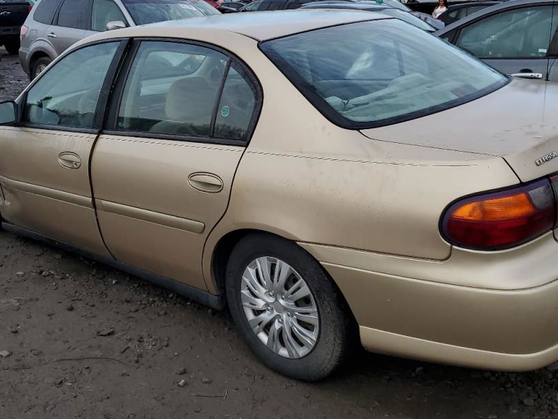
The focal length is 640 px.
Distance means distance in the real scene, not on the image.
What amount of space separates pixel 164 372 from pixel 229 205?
0.89 meters

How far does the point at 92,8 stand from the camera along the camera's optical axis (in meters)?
9.75

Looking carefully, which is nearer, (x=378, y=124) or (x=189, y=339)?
(x=378, y=124)

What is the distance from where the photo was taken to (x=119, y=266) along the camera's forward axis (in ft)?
12.0

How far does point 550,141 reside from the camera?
7.53 ft

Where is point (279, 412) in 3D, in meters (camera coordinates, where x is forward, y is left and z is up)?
(2.74, -0.01, -0.84)

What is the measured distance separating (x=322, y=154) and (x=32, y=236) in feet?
8.35

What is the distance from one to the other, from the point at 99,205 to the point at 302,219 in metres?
1.42

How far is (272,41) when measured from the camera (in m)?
2.94

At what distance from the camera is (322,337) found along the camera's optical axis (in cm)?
270

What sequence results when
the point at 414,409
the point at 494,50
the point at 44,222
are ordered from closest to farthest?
the point at 414,409 → the point at 44,222 → the point at 494,50

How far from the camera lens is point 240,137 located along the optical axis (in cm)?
281

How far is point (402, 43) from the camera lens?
3.31 m

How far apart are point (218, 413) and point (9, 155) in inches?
89.6

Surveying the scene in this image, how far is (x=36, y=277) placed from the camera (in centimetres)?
415

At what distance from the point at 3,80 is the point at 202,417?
12518 millimetres

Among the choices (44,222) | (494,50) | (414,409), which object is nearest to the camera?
(414,409)

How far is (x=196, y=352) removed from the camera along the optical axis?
3.23m

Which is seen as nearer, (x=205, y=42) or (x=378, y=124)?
(x=378, y=124)

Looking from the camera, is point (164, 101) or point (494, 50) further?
point (494, 50)

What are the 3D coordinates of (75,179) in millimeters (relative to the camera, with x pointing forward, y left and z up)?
(3588, 1111, 165)

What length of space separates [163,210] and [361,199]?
115 cm

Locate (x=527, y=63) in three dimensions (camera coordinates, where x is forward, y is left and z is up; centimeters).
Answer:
(510, -202, 119)
